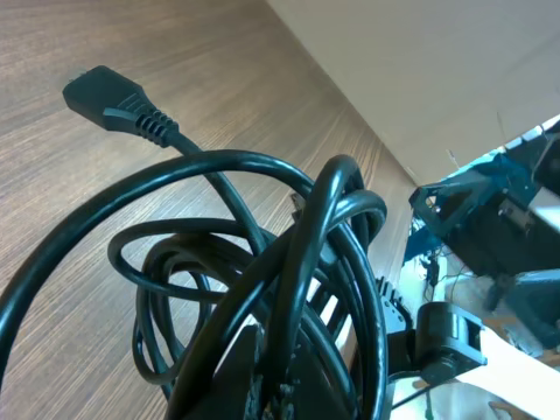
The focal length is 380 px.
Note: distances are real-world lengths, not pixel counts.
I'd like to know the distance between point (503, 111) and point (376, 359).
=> 83.7 centimeters
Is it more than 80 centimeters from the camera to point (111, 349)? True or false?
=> false
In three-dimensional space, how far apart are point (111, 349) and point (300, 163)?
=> 42.3 centimeters
